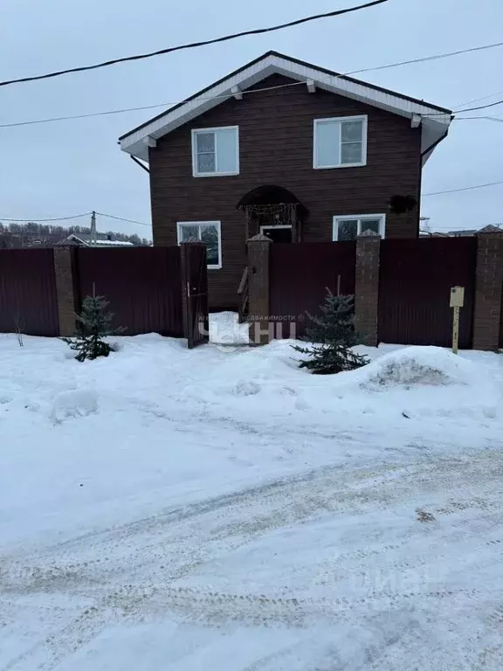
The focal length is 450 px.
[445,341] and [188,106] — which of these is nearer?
[445,341]

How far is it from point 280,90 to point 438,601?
1395cm

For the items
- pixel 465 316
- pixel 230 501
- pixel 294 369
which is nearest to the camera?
pixel 230 501

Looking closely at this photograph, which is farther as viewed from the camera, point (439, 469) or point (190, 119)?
point (190, 119)

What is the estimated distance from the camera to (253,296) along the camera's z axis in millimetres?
9359

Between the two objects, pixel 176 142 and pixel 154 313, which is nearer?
pixel 154 313

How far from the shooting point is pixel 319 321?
6.76 metres

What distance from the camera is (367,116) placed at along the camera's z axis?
42.1ft

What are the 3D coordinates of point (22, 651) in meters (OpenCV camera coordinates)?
(-1.06, 1.46, 2.07)

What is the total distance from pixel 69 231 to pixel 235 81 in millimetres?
53680

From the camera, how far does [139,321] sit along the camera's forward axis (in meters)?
9.71

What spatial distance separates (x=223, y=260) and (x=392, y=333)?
6.97m

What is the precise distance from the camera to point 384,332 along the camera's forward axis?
350 inches

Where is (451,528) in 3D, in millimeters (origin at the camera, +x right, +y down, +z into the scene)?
(1351, 1304, 3029)

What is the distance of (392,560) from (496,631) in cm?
62

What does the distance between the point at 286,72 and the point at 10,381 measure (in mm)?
11595

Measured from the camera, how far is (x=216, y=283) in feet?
47.4

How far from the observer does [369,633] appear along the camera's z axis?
84.0 inches

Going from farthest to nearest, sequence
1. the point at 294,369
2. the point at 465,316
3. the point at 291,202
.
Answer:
the point at 291,202 → the point at 465,316 → the point at 294,369

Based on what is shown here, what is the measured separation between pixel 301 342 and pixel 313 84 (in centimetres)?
839

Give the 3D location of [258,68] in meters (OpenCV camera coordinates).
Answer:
(0.19, -7.69, 12.90)

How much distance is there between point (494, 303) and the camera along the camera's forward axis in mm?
8242

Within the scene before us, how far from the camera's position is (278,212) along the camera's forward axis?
43.5ft
